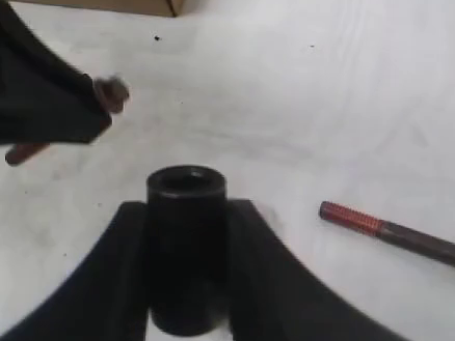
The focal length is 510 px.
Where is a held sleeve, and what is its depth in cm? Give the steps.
Location: (185, 256)
Endpoints: (185, 165), (185, 336)
Size in pixels = 336 - 165 = 171 px
True size: about 3.7 cm
Depth = focal length * true size / size in pixels = 510 * 3.7 / 171 = 11.0 cm
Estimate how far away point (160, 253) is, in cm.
10.6
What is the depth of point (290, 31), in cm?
31.5
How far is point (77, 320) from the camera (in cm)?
7.1
